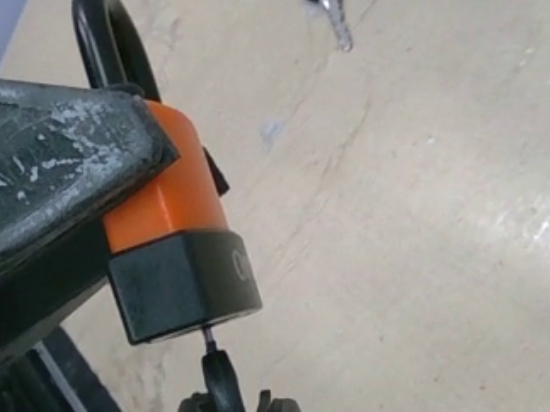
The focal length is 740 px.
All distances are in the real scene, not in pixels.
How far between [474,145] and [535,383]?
9.9cm

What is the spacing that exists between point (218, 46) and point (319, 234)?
145 millimetres

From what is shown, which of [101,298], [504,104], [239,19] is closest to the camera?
[504,104]

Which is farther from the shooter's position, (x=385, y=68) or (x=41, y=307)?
(x=385, y=68)

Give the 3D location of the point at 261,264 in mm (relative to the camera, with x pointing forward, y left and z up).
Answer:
(372, 7, -30)

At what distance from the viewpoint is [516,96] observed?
30.1cm

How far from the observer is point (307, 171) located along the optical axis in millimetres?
367

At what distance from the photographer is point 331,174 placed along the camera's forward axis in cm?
35.6

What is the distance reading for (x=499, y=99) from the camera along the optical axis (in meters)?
0.305

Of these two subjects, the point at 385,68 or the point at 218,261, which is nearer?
the point at 218,261

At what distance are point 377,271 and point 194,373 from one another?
124 mm

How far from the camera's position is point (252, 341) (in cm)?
36.4

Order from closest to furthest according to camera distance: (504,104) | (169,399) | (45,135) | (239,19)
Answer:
(45,135)
(504,104)
(169,399)
(239,19)

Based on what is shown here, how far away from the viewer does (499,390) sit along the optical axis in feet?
0.903

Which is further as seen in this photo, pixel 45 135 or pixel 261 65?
pixel 261 65

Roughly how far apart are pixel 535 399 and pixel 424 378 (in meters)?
0.046

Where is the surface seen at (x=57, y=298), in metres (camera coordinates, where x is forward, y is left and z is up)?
(0.168, 0.050, -0.021)

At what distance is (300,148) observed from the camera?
37.2cm

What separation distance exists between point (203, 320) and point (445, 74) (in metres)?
0.232

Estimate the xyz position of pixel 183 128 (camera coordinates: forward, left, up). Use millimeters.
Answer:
(139, 17, 14)

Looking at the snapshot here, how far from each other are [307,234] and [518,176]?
0.348 feet

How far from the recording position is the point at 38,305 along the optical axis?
0.169m

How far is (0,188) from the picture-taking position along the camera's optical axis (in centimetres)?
12.1
